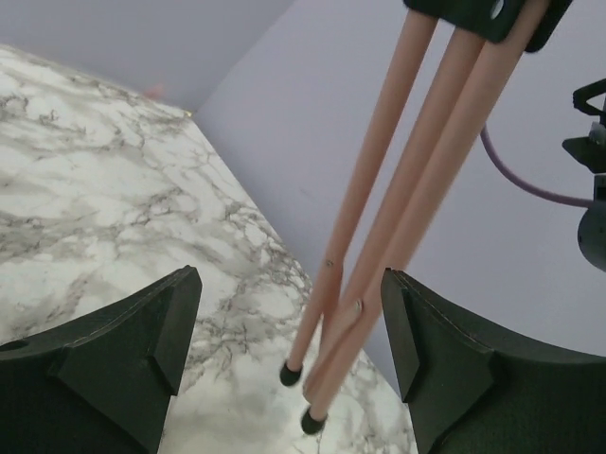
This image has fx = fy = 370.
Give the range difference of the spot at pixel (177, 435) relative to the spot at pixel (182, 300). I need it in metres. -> The gap is 0.128 meters.
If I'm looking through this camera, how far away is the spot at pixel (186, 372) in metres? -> 0.298 meters.
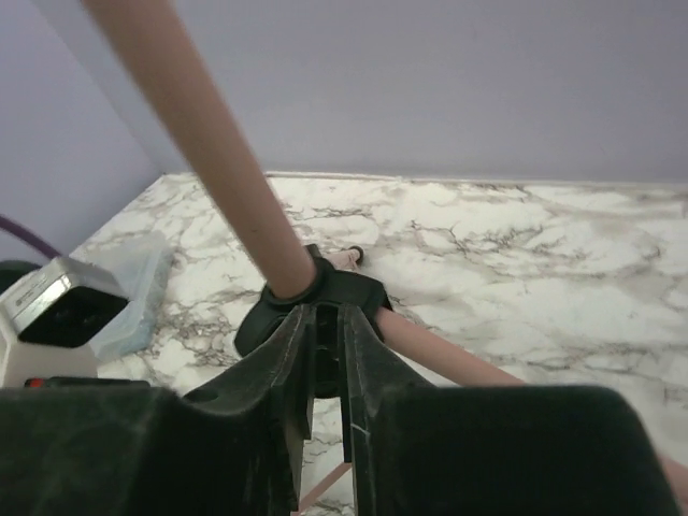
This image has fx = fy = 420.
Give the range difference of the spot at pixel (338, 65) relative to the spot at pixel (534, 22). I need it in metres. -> The gap is 0.144 meters.
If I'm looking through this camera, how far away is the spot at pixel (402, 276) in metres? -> 0.457 meters.
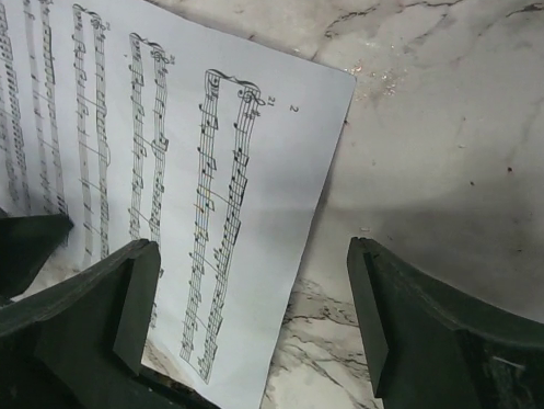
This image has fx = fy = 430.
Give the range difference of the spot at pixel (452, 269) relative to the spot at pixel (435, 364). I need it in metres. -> The gap is 0.065 meters.
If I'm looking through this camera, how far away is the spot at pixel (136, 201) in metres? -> 0.244 meters.
